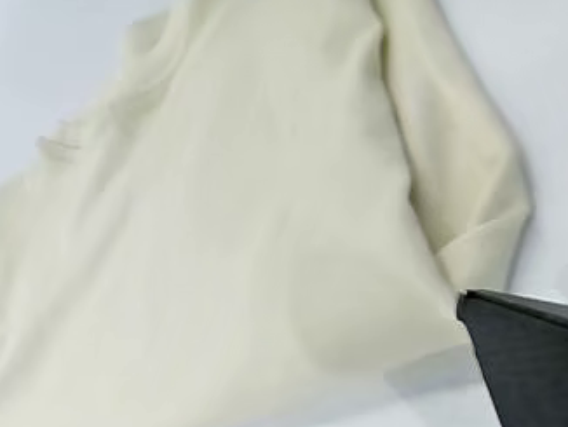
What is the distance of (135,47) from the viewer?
361mm

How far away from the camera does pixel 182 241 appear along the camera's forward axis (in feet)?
0.81

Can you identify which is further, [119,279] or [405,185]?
[119,279]

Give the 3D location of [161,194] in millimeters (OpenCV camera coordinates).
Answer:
(-65, -10, 278)

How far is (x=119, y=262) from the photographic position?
0.28 metres

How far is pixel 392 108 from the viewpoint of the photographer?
0.613ft

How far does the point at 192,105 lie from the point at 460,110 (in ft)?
0.53

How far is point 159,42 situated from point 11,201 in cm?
21.4

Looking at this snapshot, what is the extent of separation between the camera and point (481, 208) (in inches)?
5.68

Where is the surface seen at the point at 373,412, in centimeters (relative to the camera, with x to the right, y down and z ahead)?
(2.6, 5.7, 14.7)

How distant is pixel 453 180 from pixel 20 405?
0.29 meters

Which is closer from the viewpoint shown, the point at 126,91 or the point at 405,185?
the point at 405,185

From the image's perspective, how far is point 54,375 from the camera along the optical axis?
0.941 ft

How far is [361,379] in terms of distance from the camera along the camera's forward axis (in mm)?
153

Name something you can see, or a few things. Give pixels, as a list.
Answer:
- shirt [211,204]

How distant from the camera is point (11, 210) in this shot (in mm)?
442

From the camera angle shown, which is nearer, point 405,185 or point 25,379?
point 405,185

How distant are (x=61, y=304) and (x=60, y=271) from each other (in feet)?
0.09
